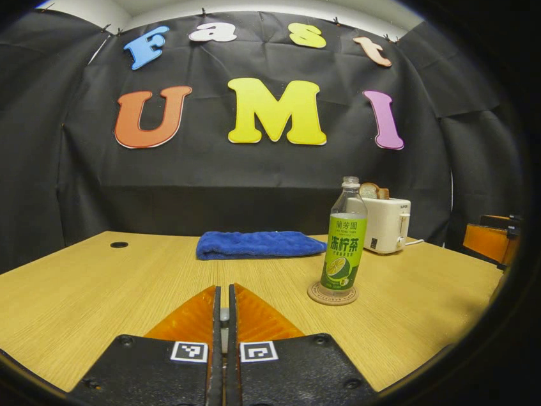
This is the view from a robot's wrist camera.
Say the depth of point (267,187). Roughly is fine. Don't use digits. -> twenty-four inches
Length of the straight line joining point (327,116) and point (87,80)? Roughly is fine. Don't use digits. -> forty-one inches
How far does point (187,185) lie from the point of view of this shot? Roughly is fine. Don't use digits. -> twenty-three inches
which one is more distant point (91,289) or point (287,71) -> point (287,71)
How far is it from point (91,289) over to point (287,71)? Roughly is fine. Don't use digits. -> thirty-six inches
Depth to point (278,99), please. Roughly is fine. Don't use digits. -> twenty-four inches
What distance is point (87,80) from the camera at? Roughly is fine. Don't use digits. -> eighteen inches
